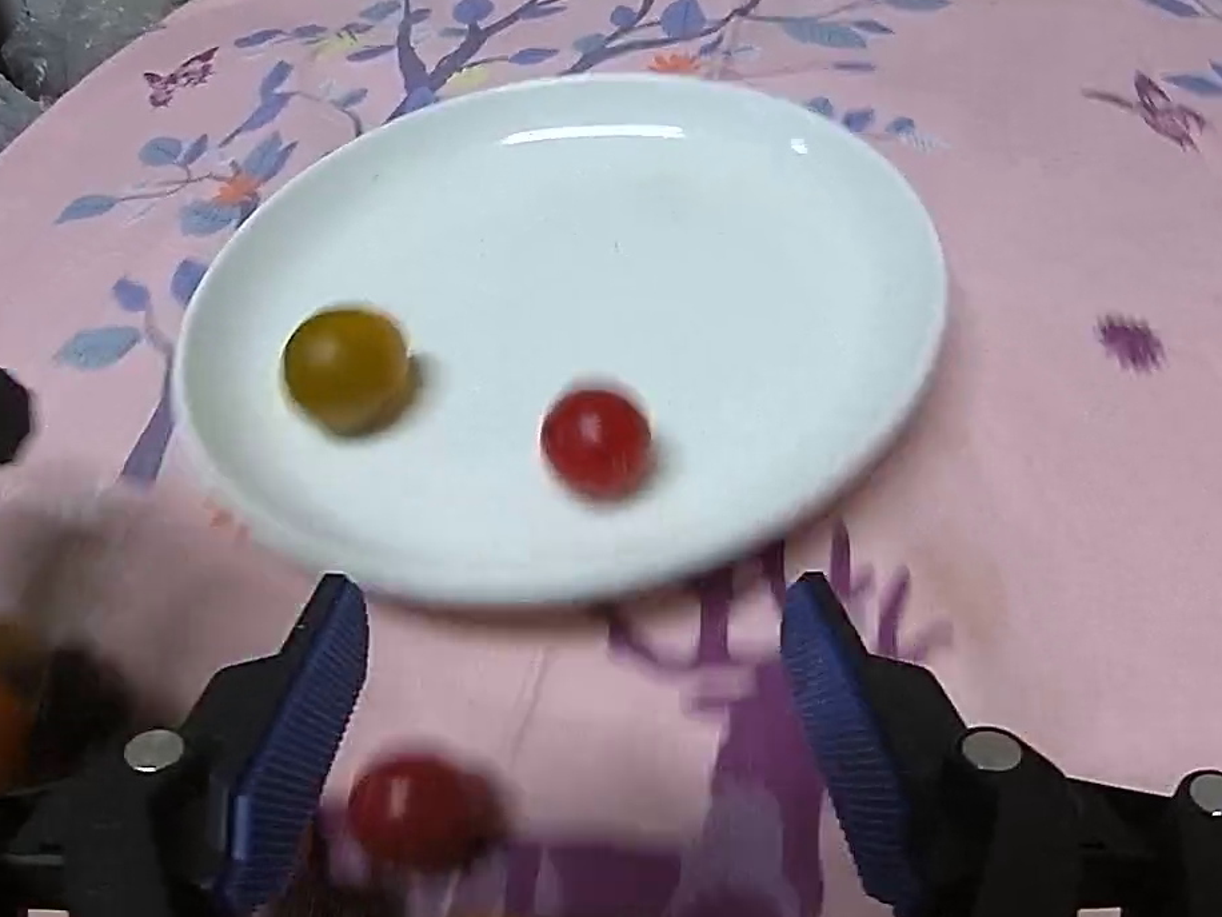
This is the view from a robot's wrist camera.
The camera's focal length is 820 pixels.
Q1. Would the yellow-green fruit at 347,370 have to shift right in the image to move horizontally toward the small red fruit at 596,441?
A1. Yes

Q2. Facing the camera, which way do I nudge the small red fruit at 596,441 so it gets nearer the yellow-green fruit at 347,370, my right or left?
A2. Right

